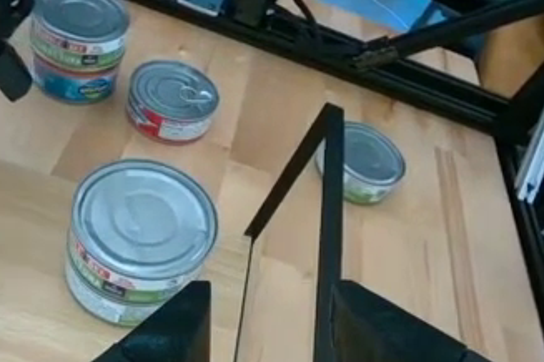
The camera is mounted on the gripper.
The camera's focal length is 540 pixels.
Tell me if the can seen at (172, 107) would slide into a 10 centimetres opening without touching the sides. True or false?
true
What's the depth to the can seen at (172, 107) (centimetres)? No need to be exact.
around 50 centimetres
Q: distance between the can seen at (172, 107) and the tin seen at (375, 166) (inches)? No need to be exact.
around 8 inches
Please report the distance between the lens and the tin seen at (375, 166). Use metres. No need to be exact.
around 0.53 metres
